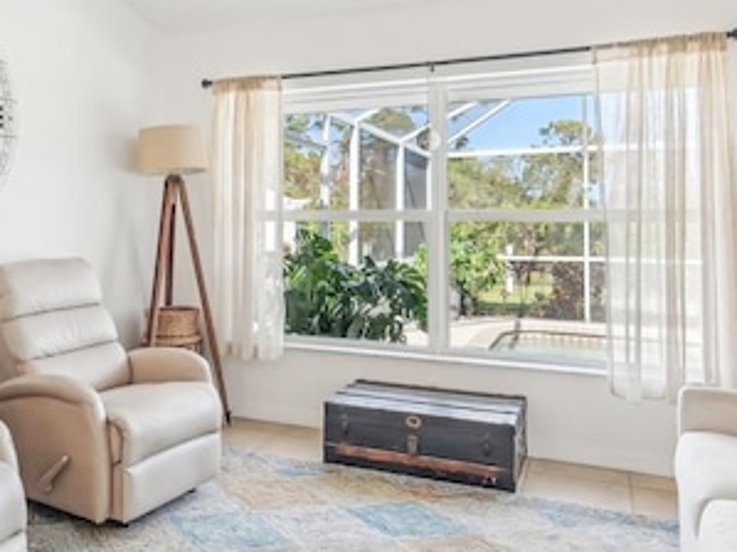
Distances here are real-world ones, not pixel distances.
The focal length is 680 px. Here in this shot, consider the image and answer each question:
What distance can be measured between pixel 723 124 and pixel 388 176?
1666 mm

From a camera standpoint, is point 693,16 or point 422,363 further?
point 422,363

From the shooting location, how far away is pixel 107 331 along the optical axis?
3.21m

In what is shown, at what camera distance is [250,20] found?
3865 mm

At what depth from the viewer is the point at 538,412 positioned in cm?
355

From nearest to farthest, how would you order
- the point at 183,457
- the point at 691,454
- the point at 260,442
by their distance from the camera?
the point at 691,454
the point at 183,457
the point at 260,442

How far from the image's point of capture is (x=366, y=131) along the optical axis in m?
3.95

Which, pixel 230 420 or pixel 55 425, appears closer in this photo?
pixel 55 425

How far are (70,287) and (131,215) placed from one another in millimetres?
941

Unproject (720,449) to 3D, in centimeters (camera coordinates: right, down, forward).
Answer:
(105, 51, 222)

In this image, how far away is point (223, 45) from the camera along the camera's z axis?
13.0ft

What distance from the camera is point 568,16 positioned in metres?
3.32

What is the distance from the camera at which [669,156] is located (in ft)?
10.3

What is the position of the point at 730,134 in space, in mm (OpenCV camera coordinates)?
(1542, -622, 3040)

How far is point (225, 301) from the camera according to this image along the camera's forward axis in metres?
3.99

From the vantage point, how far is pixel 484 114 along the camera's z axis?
12.0ft

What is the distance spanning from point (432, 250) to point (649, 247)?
109 centimetres

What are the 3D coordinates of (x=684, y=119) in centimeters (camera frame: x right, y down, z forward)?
(138, -70, 310)

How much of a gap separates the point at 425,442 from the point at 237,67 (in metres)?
2.37

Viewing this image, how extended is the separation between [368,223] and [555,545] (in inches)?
77.9

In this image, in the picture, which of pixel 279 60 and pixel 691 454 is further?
pixel 279 60

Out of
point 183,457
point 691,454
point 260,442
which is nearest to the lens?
point 691,454

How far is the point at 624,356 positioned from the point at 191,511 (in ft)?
6.67
